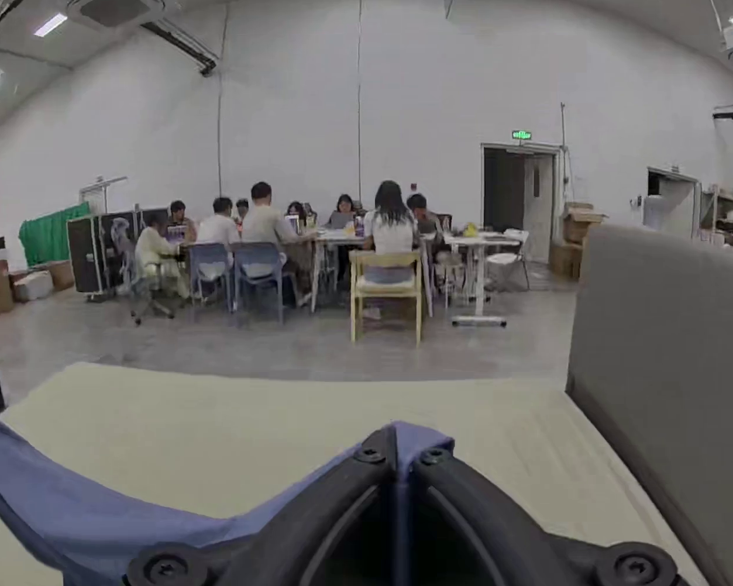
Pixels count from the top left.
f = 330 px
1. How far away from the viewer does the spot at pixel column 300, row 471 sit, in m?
approx. 0.658 meters
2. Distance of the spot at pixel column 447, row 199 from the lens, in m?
approx. 5.355 meters
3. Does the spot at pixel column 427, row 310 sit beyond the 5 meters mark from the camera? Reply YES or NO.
NO
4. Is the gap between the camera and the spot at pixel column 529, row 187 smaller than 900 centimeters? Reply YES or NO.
YES
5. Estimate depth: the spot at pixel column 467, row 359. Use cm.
approx. 222.1 centimeters
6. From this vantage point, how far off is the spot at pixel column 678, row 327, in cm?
approx. 42.6 centimeters
